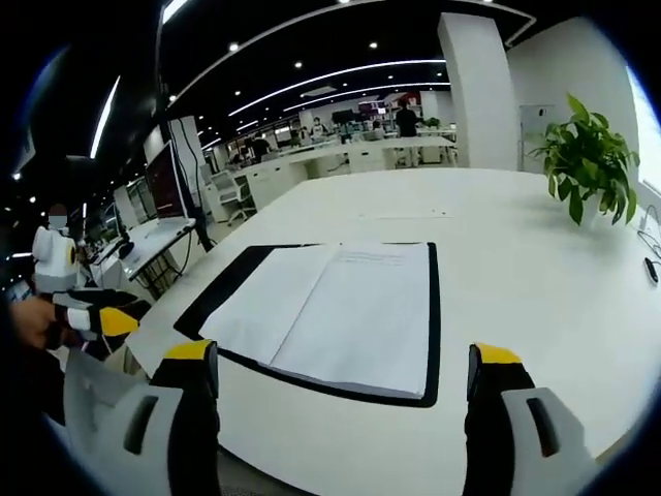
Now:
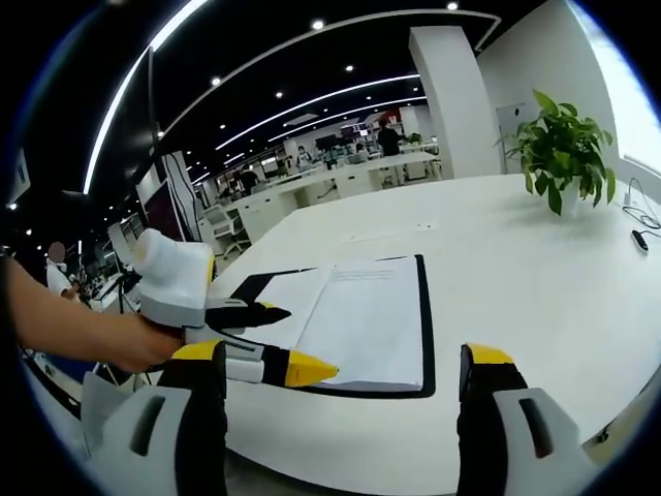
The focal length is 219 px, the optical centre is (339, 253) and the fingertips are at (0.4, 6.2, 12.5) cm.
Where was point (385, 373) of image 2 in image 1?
[385, 377]
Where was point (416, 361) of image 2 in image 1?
[419, 365]
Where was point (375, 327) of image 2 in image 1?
[379, 318]
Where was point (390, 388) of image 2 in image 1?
[389, 393]
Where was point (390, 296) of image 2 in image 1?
[398, 284]
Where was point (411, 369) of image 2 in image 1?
[412, 376]
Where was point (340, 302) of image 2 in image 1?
[342, 284]
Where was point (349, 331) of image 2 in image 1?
[350, 319]
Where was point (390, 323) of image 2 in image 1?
[396, 316]
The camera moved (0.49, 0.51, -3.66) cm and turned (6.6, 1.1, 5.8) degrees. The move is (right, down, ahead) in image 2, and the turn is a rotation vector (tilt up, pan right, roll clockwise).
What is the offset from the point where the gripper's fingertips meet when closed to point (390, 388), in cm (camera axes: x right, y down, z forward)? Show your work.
In image 1: (389, 393)
Lens distortion: large, but it has little effect on this depth
Without the rotation = (389, 393) rotated by (-6.6, -1.1, -5.8) degrees = (405, 424)
Parallax in y = 424 - 388 = 36 px
Pixels from centre = 424 - 253 = 171 px
Depth = (focal length * move down - pixels from centre * move ahead) / parallax = (219 * 0.51 - 171 * (-3.66)) / 36 = (111.69 - (-625.86)) / 36 = 737.55 / 36 = 20.5 cm
Right of the camera: about 5.8 cm
Down from the camera: about 14.9 cm
Offset = (right, down, depth) - fingertips = (5.8, 14.9, 20.5) - (0.4, 6.2, 12.5) = (5.4, 8.7, 8.0) cm
Between the fingers? no
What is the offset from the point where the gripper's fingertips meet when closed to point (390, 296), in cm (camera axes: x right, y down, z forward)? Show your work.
In image 1: (398, 284)
Lens distortion: small
Without the rotation = (398, 284) rotated by (-6.6, -1.1, -5.8) degrees = (399, 304)
Parallax in x = 399 - 390 = 9 px, too small to triangulate
Estimated depth: about 36.1 cm
Right of the camera: about 8.8 cm
Down from the camera: about 7.2 cm
Offset = (right, down, depth) - fingertips = (8.8, 7.2, 36.1) - (0.4, 6.2, 12.5) = (8.4, 1.0, 23.6) cm
Between the fingers? no
